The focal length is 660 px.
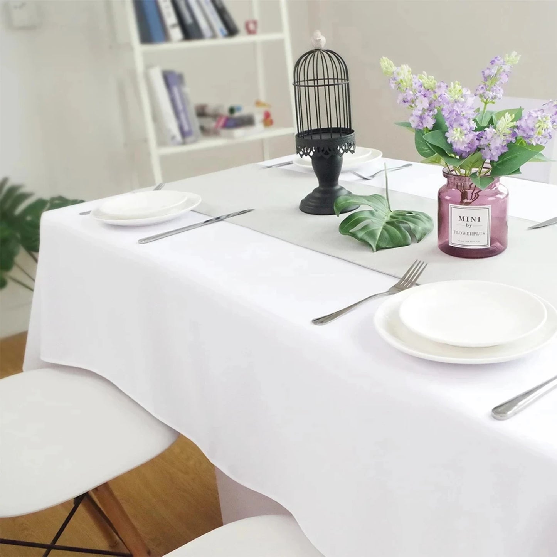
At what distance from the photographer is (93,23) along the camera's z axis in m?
2.54

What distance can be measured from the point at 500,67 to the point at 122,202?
82 centimetres

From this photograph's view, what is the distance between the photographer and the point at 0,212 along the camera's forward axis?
2.56 m

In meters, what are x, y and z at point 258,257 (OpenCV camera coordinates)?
(-0.03, -0.03, 1.09)

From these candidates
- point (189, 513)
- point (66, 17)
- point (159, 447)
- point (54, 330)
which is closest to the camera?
point (159, 447)

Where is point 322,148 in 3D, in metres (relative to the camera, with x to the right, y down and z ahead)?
(0.08, -0.25, 1.25)

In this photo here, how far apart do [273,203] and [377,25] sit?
6.28 ft

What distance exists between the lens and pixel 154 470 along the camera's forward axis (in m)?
1.82

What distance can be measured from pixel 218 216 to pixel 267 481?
58 centimetres

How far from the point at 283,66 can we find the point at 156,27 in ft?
2.67

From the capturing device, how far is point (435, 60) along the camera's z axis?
9.19 feet

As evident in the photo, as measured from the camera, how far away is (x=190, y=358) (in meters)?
1.04

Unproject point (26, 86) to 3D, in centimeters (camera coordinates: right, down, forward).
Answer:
(-95, -72, 249)

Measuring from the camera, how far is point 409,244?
1.08m

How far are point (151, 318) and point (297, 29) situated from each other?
240 centimetres

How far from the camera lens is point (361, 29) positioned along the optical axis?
120 inches

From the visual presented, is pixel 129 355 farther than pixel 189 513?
No

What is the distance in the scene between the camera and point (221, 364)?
97cm

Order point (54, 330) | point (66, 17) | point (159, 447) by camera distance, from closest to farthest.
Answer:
1. point (159, 447)
2. point (54, 330)
3. point (66, 17)

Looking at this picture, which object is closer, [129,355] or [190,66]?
[129,355]

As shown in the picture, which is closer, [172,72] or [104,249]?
[104,249]

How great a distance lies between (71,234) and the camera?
4.36 feet

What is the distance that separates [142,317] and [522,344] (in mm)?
660
